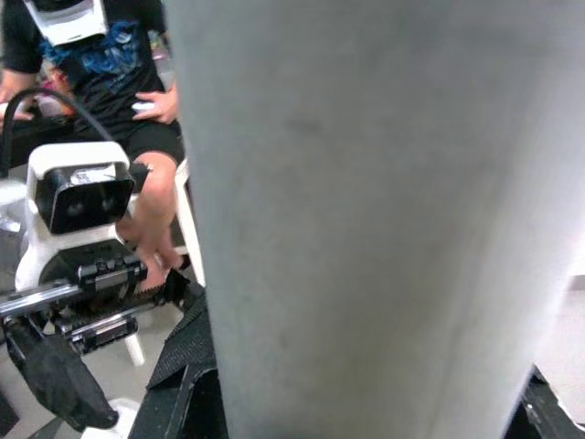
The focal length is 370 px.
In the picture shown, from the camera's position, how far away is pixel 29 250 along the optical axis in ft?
0.687

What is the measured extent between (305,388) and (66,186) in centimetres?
18.1

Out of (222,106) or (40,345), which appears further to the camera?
(40,345)

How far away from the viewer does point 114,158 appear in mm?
209

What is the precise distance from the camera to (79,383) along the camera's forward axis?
6.89 inches

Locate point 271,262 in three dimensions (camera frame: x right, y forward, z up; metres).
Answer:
(-0.003, 0.053, -0.007)

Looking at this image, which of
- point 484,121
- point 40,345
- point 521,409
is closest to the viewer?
point 484,121

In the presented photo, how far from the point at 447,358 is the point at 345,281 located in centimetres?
2.0

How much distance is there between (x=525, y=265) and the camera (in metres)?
0.051

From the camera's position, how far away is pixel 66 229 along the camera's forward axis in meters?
0.203

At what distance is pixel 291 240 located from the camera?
0.169 ft

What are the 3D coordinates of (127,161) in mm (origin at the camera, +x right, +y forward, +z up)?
(-95, 216, 31)

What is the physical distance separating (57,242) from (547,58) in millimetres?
236

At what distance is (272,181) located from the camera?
4.9 cm

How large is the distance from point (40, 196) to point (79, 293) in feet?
0.180

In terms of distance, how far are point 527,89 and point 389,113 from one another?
16 mm

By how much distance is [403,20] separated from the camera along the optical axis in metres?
0.040

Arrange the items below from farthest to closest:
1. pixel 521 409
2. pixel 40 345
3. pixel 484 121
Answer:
pixel 40 345, pixel 521 409, pixel 484 121

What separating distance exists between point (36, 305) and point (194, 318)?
0.171m

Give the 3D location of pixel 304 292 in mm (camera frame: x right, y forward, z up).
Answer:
(2, 53, -11)

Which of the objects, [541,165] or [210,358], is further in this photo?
[210,358]

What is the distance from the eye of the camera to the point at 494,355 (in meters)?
0.056

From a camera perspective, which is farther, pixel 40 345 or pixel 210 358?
pixel 40 345
